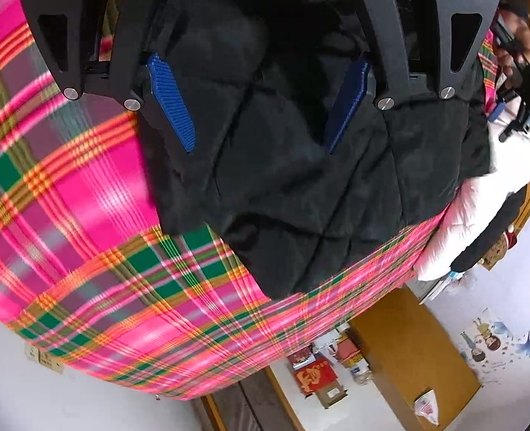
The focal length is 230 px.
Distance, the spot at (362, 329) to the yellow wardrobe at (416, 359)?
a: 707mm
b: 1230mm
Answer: a
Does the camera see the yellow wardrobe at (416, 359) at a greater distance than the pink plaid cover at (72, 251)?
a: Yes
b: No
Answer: a
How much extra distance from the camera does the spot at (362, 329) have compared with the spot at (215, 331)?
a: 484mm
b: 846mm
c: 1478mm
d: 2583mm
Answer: c
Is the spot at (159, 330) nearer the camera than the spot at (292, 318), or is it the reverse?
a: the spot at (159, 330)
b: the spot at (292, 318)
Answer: a
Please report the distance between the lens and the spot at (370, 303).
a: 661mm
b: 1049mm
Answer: b
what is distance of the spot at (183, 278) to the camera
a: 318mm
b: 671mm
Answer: a
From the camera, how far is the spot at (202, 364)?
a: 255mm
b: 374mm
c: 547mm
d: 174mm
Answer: c
